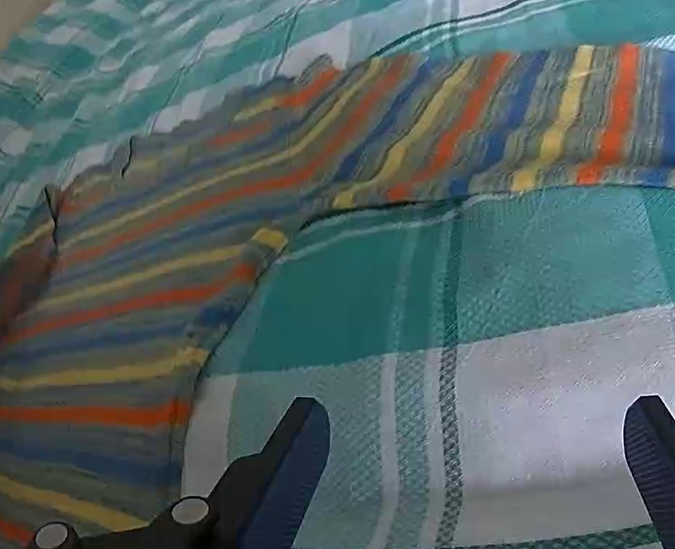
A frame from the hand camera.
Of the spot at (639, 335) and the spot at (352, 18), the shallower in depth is the spot at (639, 335).
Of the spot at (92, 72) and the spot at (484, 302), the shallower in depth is the spot at (484, 302).
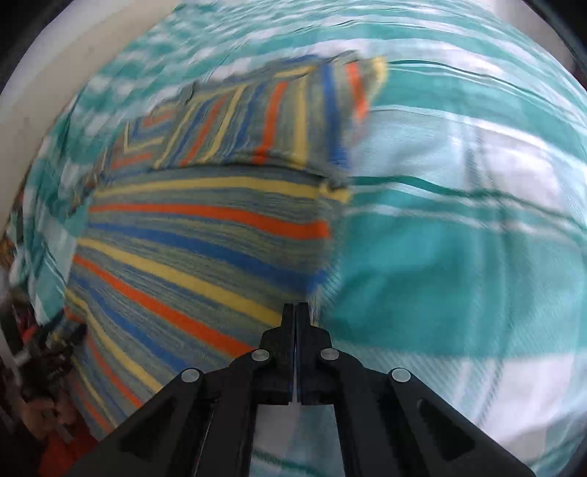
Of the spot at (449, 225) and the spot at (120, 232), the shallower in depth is the spot at (449, 225).
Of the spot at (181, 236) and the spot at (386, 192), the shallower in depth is the spot at (386, 192).
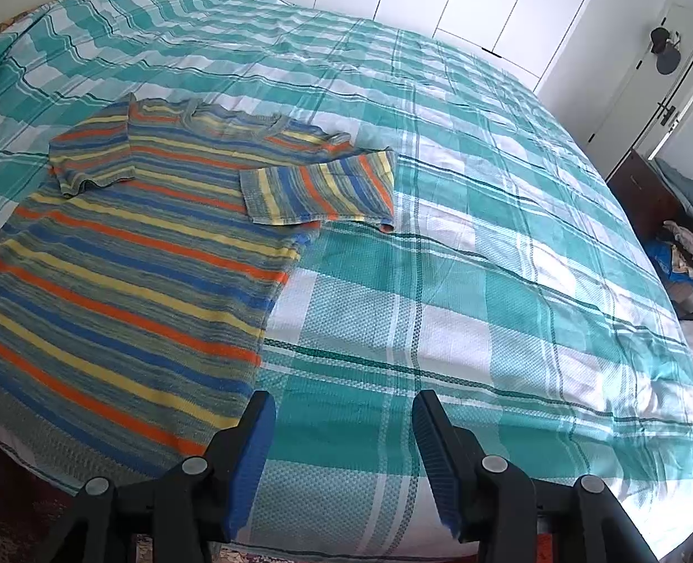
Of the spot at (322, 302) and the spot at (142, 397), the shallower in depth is the spot at (142, 397).
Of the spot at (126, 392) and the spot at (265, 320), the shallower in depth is the spot at (126, 392).
